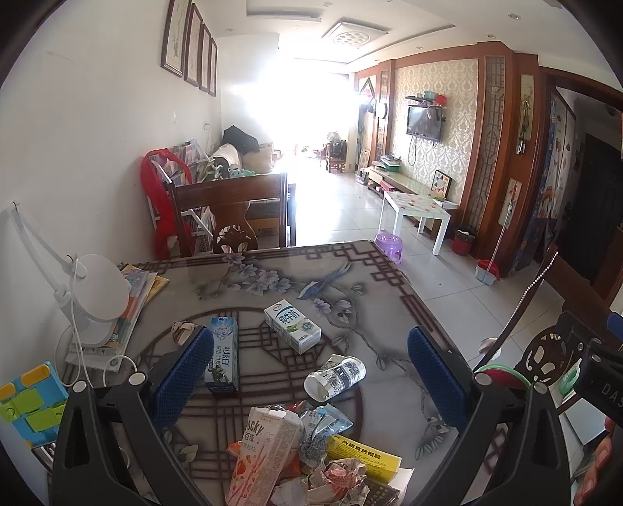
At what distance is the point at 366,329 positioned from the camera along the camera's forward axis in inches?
18.59

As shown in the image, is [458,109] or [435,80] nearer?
[458,109]

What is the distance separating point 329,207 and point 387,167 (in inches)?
52.47

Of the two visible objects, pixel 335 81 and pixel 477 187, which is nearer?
pixel 477 187

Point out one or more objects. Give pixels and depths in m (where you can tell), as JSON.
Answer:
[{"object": "yellow flat box", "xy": [364, 457]}, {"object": "pink Pocky snack box", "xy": [262, 452], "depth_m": 0.203}, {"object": "grey flowered cloth", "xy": [273, 273], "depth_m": 0.625}]

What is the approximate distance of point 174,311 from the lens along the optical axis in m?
0.485

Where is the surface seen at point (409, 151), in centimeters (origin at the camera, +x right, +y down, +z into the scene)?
(147.3, -167.9, 312.5)

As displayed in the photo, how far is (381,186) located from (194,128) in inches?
102.97

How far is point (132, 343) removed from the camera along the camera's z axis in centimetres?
39.1

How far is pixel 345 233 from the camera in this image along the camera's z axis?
8.038ft

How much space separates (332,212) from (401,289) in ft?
7.953

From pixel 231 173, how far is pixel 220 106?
6.678 feet

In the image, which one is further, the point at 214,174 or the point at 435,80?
the point at 435,80

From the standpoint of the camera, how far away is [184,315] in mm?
480

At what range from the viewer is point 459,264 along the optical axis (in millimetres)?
2036

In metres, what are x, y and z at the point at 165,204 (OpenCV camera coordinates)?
(-0.648, -0.258, 0.894)

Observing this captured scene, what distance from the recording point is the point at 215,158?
69.17 inches

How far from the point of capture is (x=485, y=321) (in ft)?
4.610
